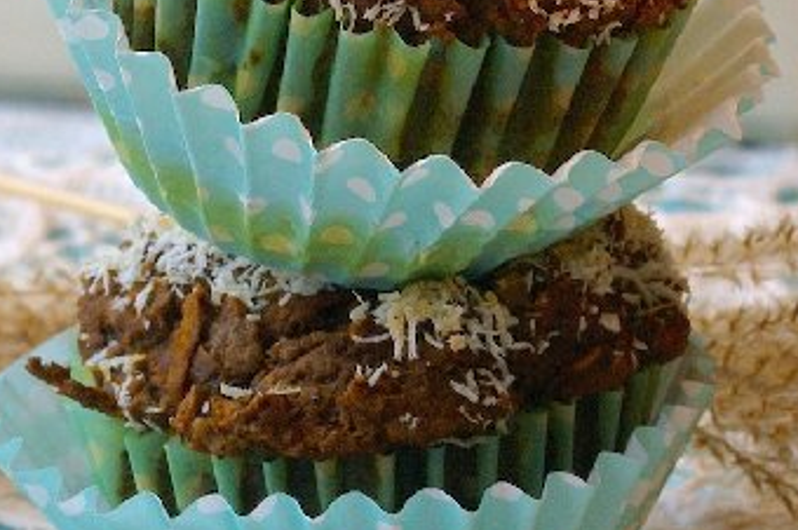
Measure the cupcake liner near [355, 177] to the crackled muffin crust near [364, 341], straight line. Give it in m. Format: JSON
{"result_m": 0.020}
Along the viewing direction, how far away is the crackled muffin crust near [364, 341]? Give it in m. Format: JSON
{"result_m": 0.414}
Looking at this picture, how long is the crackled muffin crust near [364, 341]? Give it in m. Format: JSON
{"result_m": 0.076}
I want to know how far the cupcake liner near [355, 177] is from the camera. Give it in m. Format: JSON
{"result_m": 0.408}
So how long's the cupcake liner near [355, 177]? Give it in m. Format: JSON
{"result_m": 0.076}
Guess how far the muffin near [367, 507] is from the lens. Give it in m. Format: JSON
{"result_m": 0.409}
